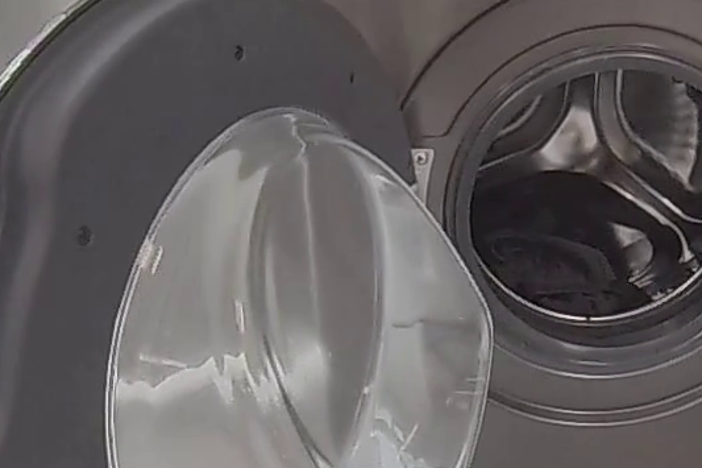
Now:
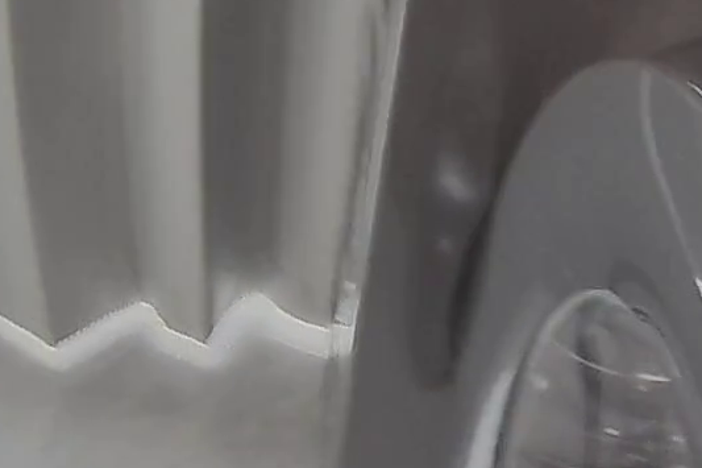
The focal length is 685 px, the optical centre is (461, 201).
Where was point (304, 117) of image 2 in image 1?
hidden
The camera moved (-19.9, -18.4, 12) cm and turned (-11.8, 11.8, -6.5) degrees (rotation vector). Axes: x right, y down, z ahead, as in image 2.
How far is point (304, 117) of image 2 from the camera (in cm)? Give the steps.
Match in image 1: hidden, so can't triangulate
Depth ≈ 86.8 cm
